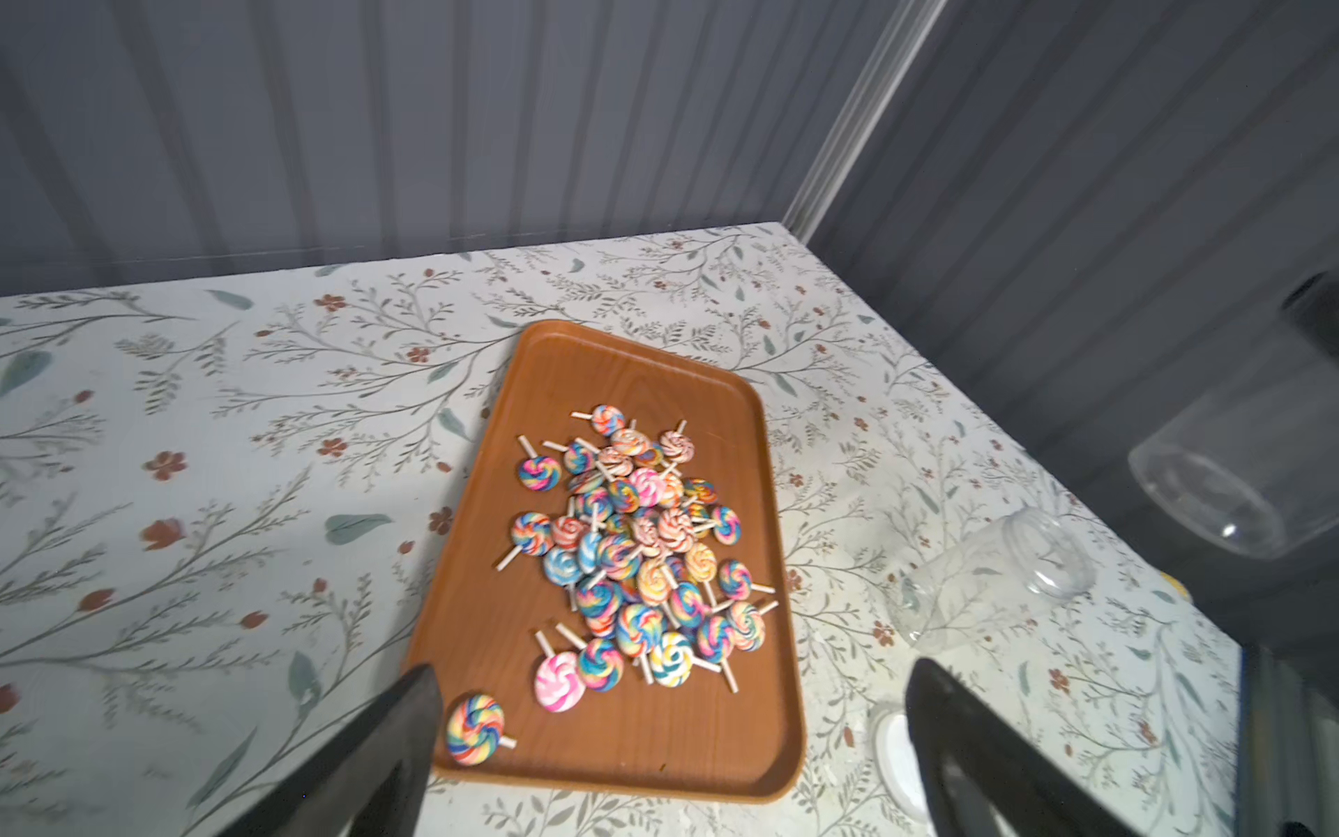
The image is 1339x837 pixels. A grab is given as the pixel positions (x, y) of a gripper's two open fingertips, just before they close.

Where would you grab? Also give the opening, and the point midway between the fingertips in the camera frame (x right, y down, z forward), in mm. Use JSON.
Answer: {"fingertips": [[974, 514], [1059, 630]], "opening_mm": 74, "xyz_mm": [223, 92, 303]}

